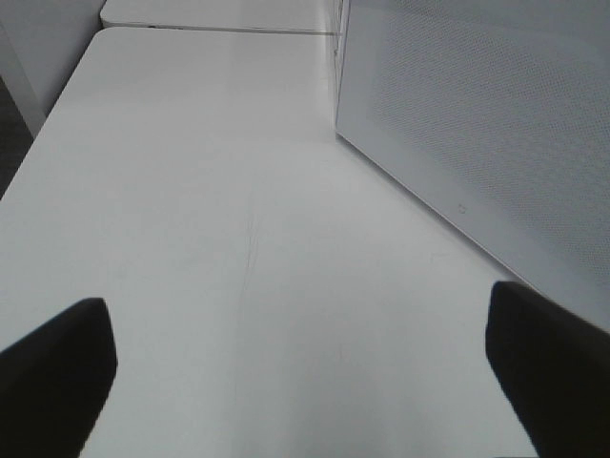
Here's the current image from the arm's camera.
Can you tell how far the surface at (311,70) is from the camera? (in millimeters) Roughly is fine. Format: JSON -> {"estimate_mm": 665}
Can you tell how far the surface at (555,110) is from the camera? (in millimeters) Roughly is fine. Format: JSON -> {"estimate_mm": 323}
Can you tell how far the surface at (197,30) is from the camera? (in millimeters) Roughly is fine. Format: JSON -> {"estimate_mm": 760}
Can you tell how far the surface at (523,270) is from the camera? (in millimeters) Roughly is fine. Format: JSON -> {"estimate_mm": 413}
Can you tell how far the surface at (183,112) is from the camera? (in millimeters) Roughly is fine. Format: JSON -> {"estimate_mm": 593}
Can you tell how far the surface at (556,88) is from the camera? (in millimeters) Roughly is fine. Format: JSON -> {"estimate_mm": 316}
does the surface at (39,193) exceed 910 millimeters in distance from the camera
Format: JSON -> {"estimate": false}
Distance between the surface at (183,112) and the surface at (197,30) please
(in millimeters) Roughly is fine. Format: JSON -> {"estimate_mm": 235}
